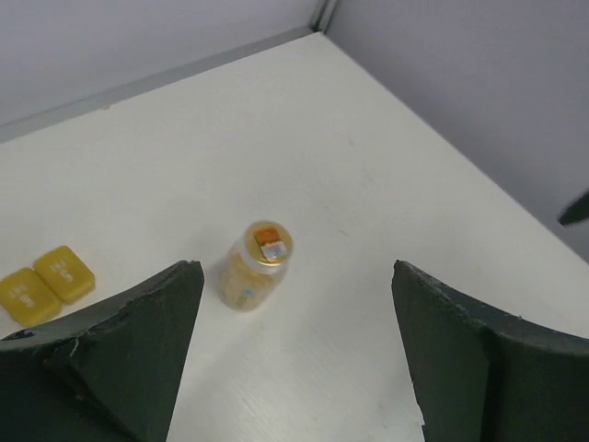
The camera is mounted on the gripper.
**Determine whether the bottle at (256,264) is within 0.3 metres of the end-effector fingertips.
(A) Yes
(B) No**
A

